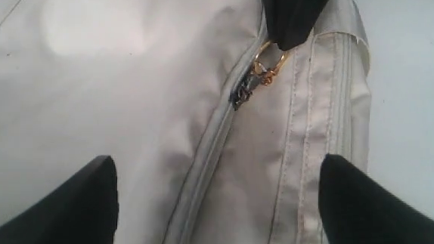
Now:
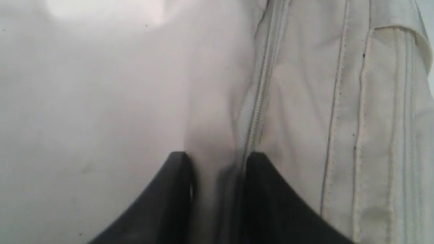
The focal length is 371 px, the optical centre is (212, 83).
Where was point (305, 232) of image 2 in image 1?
on the gripper
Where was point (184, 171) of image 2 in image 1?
on the gripper
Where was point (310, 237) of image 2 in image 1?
on the gripper
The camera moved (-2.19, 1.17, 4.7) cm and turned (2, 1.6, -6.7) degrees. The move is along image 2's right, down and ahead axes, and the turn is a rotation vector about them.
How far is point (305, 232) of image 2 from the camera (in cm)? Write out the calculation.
Match in image 1: it moves with the camera, so can't triangulate
Depth by eye ≈ 7.4 cm
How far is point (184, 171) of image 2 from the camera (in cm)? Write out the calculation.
Match in image 1: it moves with the camera, so can't triangulate
Depth by eye ≈ 10.5 cm
